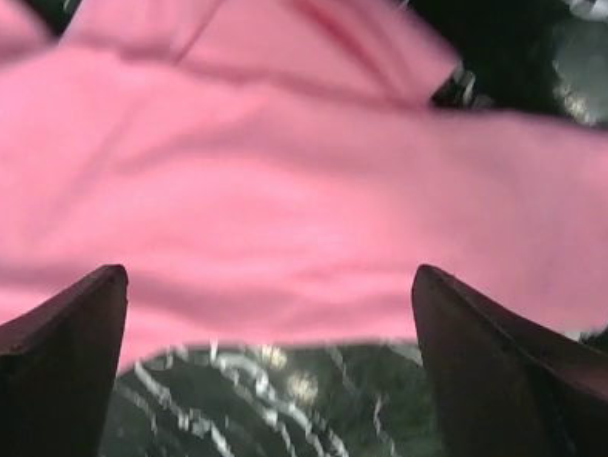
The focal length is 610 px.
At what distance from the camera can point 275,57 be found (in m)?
0.211

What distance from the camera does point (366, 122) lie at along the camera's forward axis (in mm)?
212

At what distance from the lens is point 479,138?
208 mm

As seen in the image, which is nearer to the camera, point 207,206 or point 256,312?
point 207,206

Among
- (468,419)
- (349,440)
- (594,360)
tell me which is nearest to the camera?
(594,360)

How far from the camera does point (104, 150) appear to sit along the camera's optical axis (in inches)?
9.23

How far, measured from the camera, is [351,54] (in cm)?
20.7

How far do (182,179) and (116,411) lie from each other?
17.4 centimetres

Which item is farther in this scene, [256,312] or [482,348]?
[256,312]

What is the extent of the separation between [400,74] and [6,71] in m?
0.153

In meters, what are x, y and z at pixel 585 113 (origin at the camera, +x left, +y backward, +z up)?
(-0.096, -0.209, 0.039)

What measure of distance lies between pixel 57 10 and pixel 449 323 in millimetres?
209

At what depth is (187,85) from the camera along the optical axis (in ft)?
0.721

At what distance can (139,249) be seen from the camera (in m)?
0.260

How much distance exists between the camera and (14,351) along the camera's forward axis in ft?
0.302

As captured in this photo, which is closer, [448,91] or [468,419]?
[468,419]

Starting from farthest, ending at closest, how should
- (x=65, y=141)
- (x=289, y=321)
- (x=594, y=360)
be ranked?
(x=289, y=321) → (x=65, y=141) → (x=594, y=360)

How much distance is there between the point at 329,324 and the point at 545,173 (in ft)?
0.368

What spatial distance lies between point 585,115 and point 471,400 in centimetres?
13.8

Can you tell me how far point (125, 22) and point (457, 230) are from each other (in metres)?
0.145

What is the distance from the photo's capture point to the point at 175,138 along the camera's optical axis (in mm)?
228

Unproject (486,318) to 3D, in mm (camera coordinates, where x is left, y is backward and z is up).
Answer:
(-32, -110, -16)

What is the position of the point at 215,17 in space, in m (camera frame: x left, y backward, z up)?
(0.032, -0.213, 0.076)
